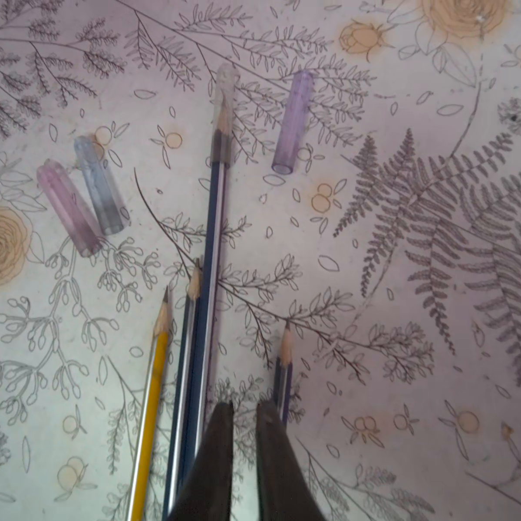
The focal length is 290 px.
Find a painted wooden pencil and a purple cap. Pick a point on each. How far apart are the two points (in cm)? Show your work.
Painted wooden pencil: at (164, 319), depth ≈ 13.1 cm
Purple cap: at (291, 133), depth ≈ 13.5 cm
Gap in the image plane ≈ 9.8 cm
Depth gap = 13.5 − 13.1 = 0.4 cm
Straight-line distance = √(gap in the image plane² + depth gap²) = √(9.8² + 0.4²) = 9.8 cm
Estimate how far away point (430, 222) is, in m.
0.14
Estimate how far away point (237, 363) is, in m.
0.13
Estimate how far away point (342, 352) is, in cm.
12.9
